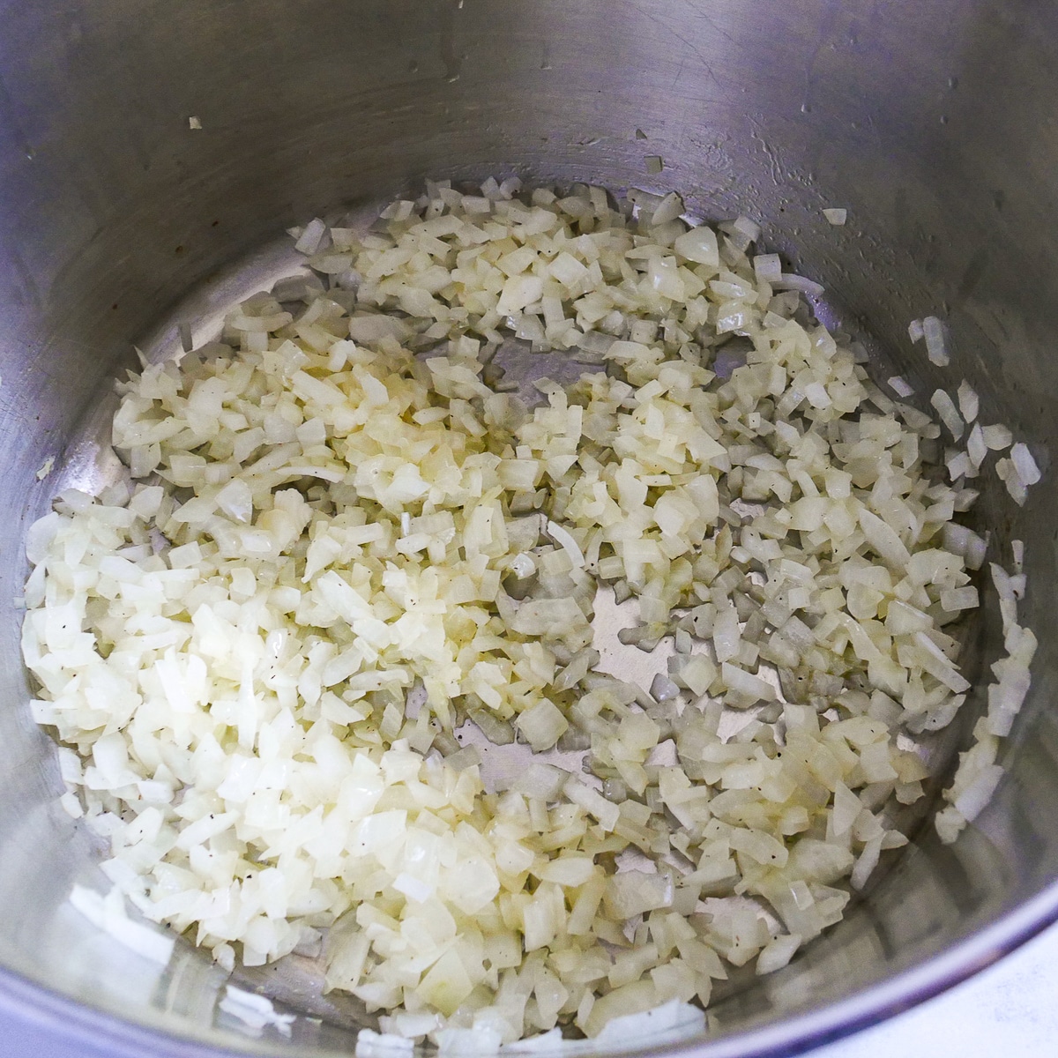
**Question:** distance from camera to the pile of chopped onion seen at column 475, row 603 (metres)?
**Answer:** 0.29 m

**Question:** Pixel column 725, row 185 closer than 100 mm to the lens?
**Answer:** no

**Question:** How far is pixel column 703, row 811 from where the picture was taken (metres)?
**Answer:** 0.27 m

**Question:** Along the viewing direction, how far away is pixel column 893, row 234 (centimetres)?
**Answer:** 31 cm

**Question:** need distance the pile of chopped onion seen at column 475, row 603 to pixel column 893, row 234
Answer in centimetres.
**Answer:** 13 cm

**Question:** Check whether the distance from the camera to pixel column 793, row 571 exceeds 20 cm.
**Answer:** yes

